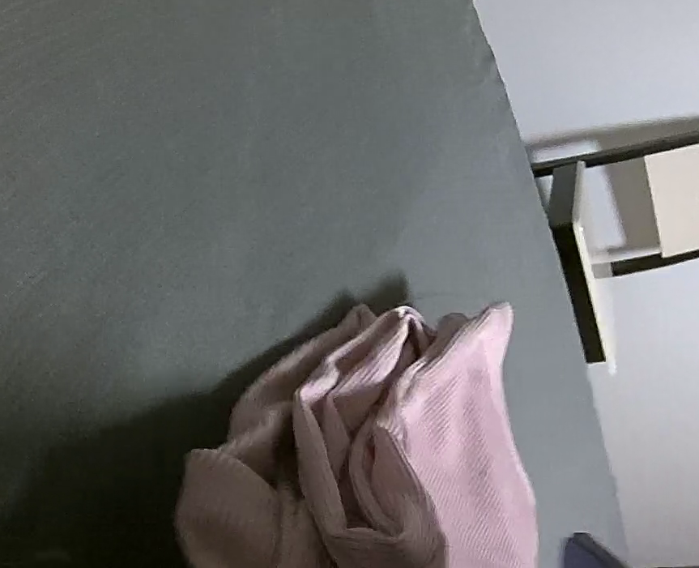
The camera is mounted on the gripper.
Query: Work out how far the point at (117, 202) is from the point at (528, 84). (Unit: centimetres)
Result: 155 cm.
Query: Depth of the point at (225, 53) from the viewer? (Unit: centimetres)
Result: 14 cm.
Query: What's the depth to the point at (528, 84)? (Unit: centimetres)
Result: 148 cm.
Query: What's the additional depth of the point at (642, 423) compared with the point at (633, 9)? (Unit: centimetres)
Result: 61 cm.
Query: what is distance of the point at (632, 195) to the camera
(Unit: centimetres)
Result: 150 cm.
